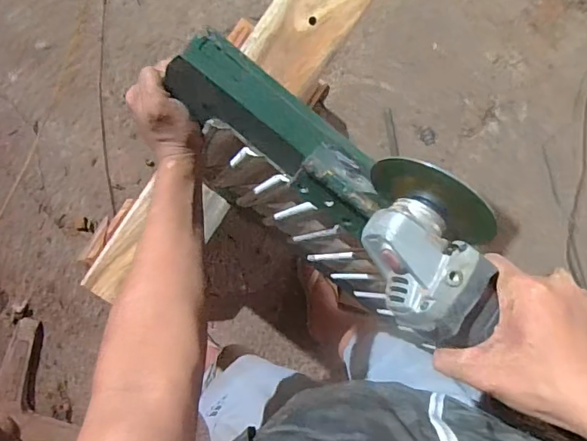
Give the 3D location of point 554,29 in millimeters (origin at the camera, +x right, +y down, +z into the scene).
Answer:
(752, -554, 1538)

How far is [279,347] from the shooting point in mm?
1332

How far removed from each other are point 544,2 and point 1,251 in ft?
5.527

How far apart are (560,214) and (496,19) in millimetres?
612

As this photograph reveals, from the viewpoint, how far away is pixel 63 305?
117.5 cm

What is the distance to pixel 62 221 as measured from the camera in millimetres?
1169

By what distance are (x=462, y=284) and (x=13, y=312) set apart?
1.152 meters

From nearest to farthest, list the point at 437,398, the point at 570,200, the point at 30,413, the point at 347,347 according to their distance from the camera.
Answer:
the point at 437,398, the point at 347,347, the point at 30,413, the point at 570,200

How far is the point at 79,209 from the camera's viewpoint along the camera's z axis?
1.199 m

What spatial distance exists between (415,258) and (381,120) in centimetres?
112.5

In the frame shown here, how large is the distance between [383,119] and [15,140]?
1009 mm

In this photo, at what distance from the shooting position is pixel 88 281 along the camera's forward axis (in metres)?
0.609

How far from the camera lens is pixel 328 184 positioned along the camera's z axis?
15.56 inches

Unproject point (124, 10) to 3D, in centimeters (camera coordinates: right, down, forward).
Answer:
(-44.0, -53.8, 119.9)

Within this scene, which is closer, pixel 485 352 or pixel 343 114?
pixel 485 352

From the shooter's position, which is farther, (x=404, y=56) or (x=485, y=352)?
(x=404, y=56)

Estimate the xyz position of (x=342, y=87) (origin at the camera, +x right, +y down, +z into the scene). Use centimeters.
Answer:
(12.9, -37.3, 139.1)

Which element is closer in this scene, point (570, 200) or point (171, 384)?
point (171, 384)

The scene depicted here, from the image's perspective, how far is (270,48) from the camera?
2.247ft

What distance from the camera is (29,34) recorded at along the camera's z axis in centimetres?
118.0

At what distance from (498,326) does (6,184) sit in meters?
1.190

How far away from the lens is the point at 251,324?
131.5 cm

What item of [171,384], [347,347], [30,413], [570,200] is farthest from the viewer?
[570,200]
